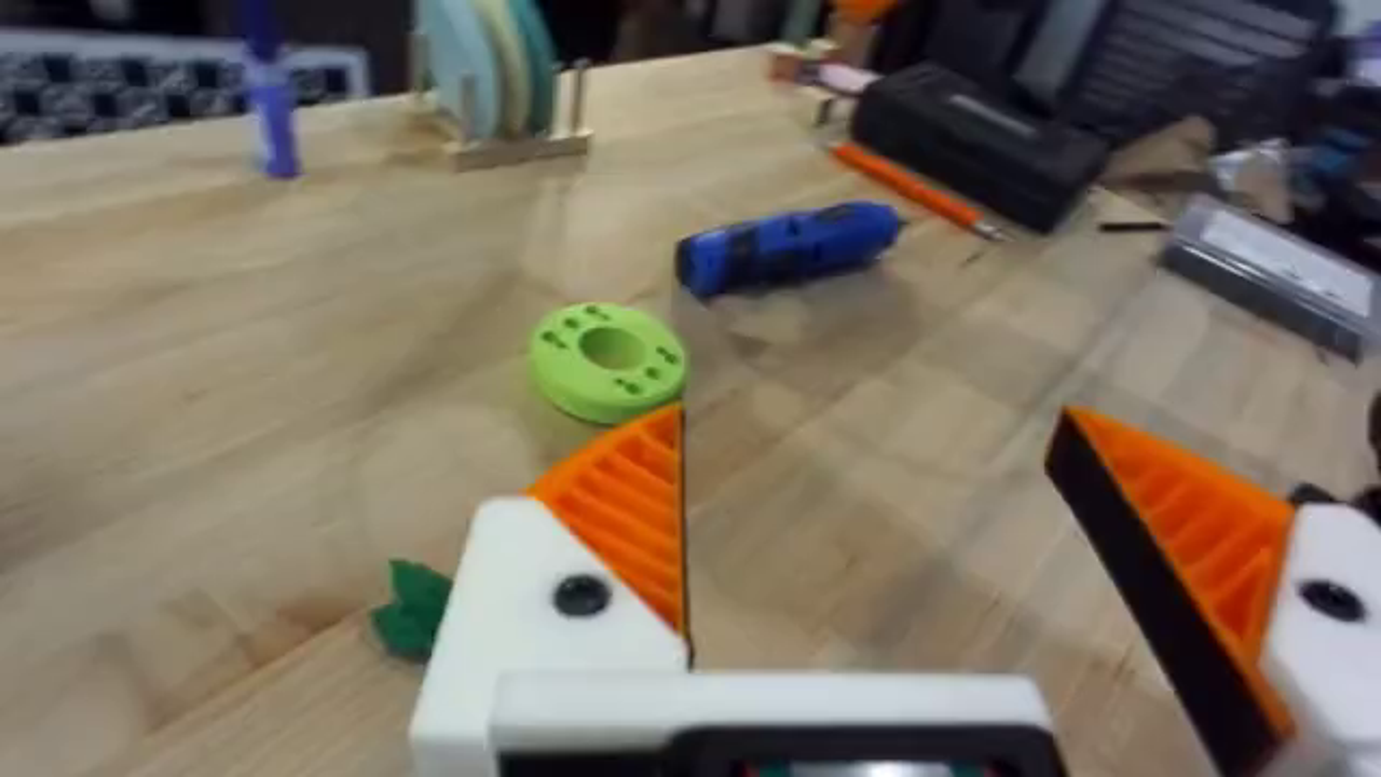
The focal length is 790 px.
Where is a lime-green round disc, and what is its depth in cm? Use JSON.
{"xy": [607, 357], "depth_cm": 45.8}
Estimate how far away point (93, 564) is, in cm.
30.4
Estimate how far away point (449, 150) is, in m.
0.58
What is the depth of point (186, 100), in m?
1.35
